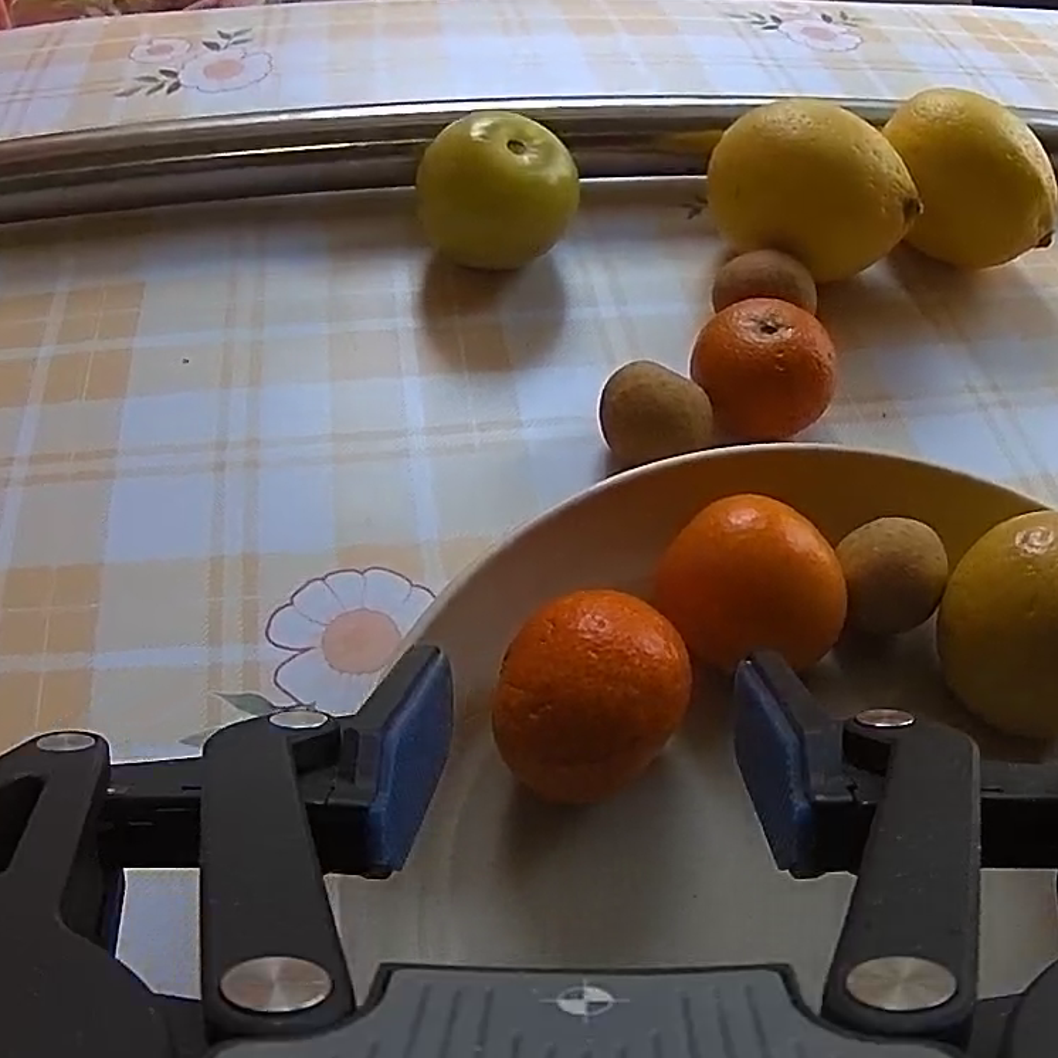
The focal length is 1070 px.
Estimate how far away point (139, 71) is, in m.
0.40
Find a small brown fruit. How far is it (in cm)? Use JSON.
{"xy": [892, 577], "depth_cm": 21.9}
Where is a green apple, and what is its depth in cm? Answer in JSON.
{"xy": [498, 187], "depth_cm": 29.1}
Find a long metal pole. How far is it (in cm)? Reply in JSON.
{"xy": [41, 185], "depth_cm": 30.4}
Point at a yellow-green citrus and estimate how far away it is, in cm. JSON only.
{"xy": [1044, 624], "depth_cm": 19.4}
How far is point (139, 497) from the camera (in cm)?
24.6
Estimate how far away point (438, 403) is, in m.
0.28
